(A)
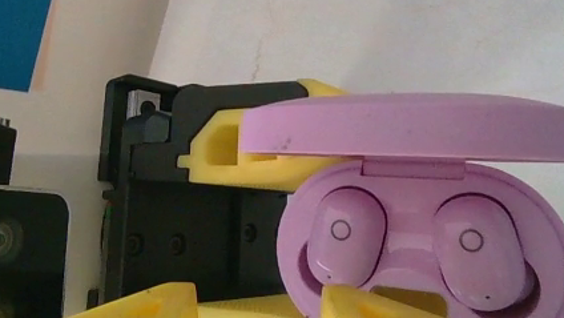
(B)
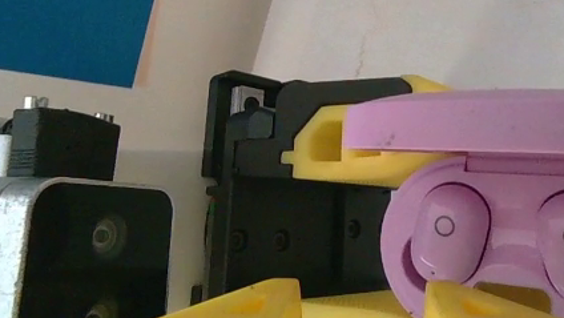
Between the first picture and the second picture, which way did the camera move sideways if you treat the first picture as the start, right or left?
Left.
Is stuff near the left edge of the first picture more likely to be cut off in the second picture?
No.
